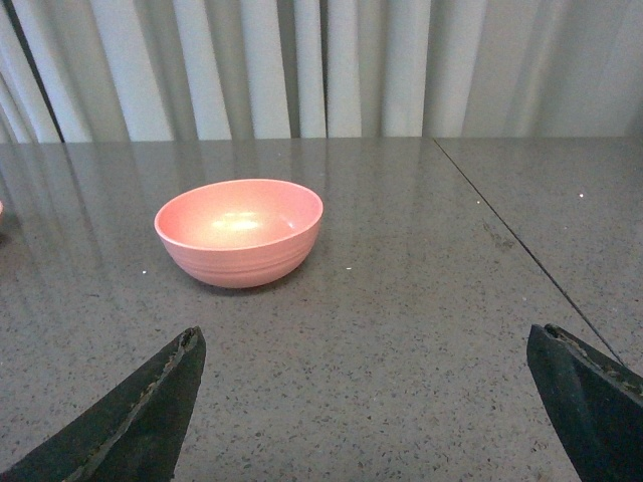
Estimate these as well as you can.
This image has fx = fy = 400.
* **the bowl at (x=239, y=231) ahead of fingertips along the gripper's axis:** 0.28 m
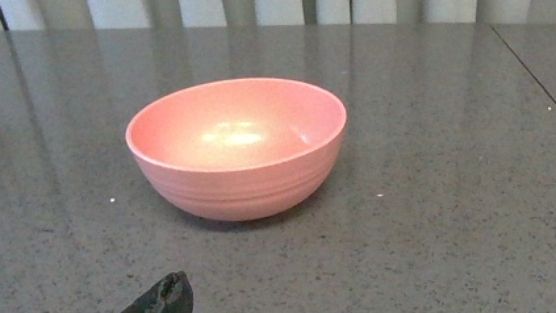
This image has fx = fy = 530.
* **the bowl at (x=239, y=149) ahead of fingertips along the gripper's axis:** 0.28 m
